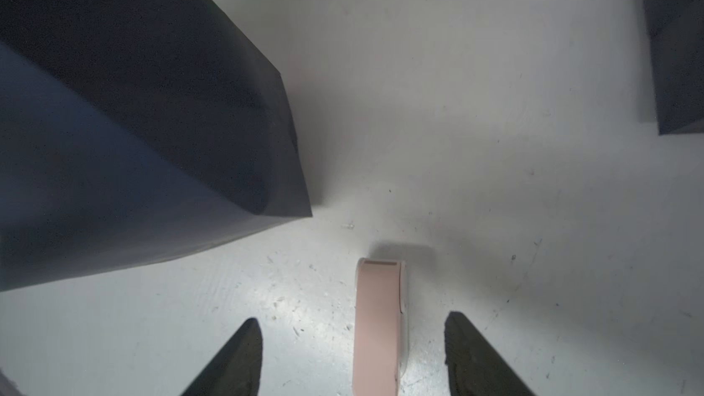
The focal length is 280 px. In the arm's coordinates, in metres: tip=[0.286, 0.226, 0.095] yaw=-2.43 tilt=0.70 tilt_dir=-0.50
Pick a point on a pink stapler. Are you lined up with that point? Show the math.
Pink stapler: pixel (376, 324)
Where the gripper would land if lowered vertically: (369, 293)
Gap right in the picture ≈ 0.004 m
Gap up in the picture ≈ -0.014 m
Picture right, in the arm's axes = (cos(yaw), sin(yaw)) = (cos(-2.43), sin(-2.43)) = (-0.757, -0.653)
Picture up, in the arm's axes = (-sin(yaw), cos(yaw)) = (0.653, -0.757)
Move = gap right · picture right + gap up · picture up = 0.004 · (-0.757, -0.653) + (-0.014) · (0.653, -0.757) = (-0.012, 0.008) m
New position = tip + move = (0.286, 0.226) + (-0.012, 0.008) = (0.274, 0.234) m
Distance to move = √((-0.012)² + 0.008²) = 0.014 m
Lined up (within 0.02 m)? 0.014 < 0.02, so yes
